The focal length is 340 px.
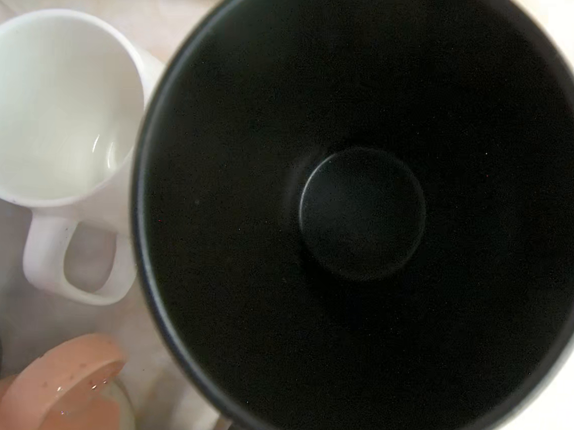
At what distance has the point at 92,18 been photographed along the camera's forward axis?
0.168 metres

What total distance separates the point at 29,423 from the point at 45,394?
1.1 centimetres

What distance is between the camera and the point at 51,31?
17.8 centimetres

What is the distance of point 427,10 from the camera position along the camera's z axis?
6.3 centimetres

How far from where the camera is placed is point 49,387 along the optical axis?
159 millimetres

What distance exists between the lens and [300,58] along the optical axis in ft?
0.273

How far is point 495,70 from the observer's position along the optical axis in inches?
2.45

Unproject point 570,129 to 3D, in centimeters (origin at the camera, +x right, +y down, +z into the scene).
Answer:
(4.9, -1.4, 5.0)

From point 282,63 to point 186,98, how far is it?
0.024 m

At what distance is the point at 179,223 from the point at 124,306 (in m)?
0.191

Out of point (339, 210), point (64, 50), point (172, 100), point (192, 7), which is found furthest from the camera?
point (192, 7)

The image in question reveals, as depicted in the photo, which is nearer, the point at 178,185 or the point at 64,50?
the point at 178,185

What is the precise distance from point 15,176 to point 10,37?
5.5 cm

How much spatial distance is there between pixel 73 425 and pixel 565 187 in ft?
0.694

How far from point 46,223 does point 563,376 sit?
304mm

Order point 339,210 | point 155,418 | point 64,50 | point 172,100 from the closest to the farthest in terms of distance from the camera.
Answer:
point 172,100, point 339,210, point 64,50, point 155,418

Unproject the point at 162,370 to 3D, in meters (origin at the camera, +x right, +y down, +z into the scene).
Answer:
(-0.074, 0.092, 0.239)

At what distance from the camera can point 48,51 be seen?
18.8cm

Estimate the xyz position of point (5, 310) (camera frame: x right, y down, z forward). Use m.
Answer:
(-0.168, 0.056, 0.258)

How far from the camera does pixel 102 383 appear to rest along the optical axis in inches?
7.37

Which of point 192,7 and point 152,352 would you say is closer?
point 152,352

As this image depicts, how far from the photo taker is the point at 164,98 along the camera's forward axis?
0.223ft

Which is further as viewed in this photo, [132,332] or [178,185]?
[132,332]
